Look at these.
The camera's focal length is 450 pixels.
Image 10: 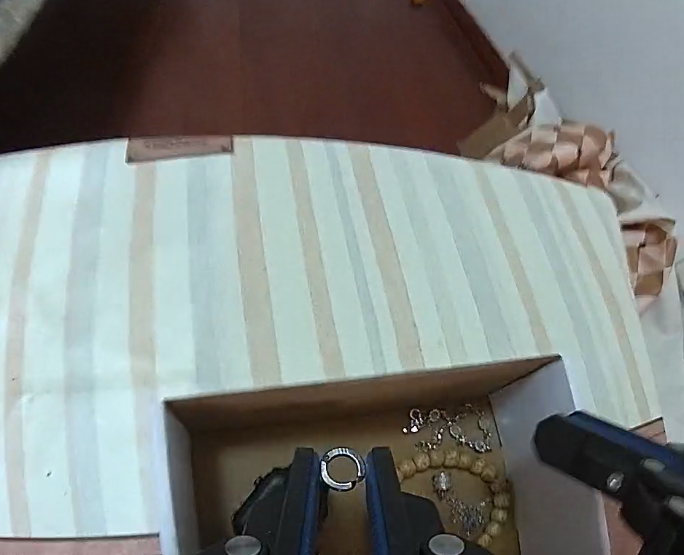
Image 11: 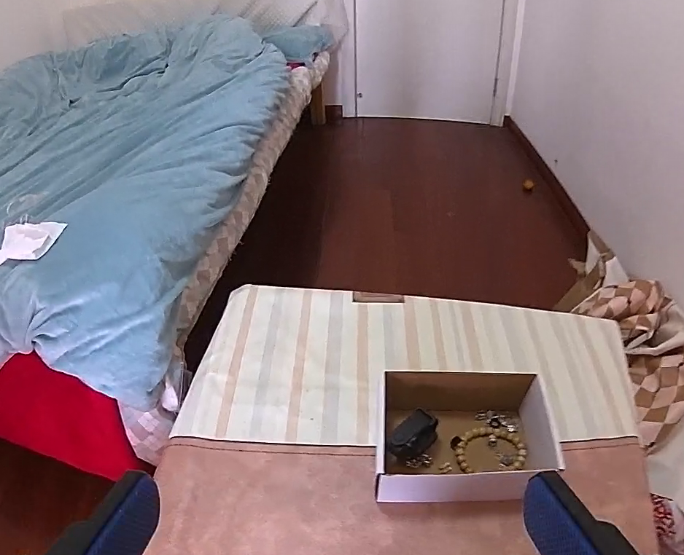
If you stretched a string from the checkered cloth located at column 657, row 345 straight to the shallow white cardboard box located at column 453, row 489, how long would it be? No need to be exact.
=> 0.77 m
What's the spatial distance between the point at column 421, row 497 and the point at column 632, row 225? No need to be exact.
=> 1.22 m
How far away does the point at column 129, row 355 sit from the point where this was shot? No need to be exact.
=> 0.51 m
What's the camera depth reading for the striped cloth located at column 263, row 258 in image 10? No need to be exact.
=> 0.26 m
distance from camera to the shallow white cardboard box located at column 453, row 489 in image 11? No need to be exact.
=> 0.39 m
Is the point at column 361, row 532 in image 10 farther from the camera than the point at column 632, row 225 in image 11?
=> no
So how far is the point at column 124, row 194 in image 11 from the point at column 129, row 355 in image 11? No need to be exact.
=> 0.26 m
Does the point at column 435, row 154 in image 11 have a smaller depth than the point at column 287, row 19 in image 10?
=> no
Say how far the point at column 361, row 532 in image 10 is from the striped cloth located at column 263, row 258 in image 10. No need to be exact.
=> 0.16 m
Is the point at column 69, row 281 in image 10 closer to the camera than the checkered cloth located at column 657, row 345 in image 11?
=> yes
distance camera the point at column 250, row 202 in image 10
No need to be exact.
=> 0.28 m
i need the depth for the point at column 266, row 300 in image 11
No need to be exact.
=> 0.65 m
